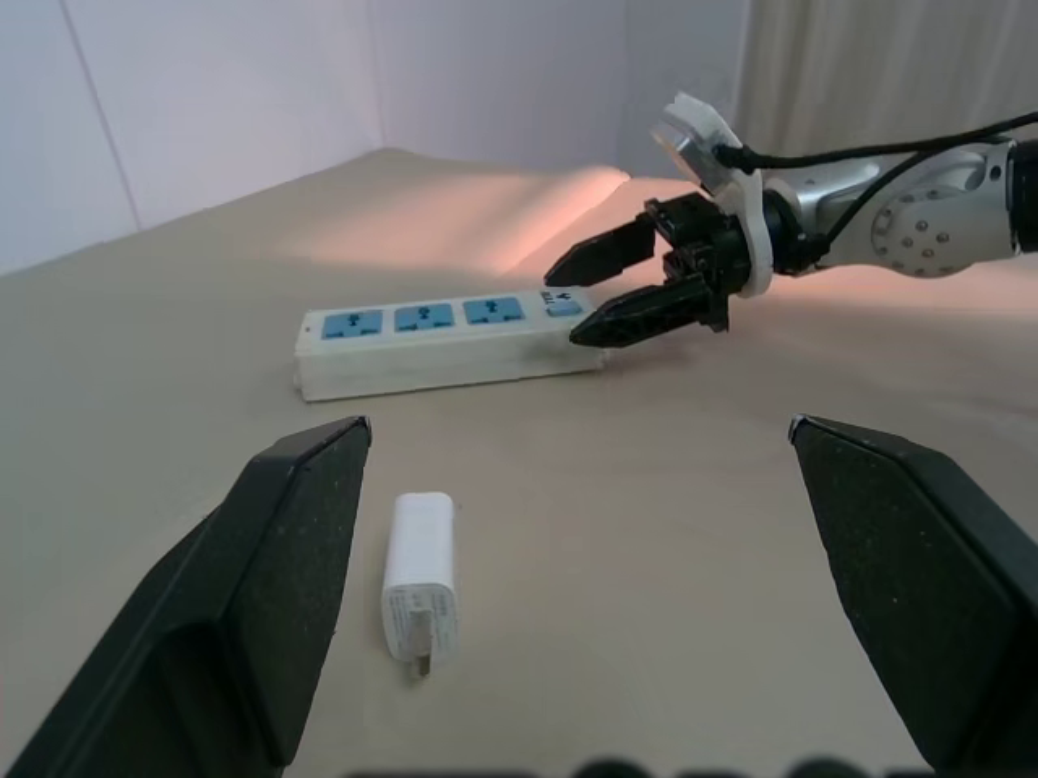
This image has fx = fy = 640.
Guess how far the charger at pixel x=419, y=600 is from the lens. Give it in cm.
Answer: 21.1 cm
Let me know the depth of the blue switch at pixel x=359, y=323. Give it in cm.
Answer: 38.0 cm
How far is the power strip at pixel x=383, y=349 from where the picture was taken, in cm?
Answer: 36.3 cm
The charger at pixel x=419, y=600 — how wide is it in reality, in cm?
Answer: 2.3 cm
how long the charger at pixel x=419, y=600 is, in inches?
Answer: 2.5 in
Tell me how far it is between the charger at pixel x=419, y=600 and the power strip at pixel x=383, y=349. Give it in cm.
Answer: 18.5 cm
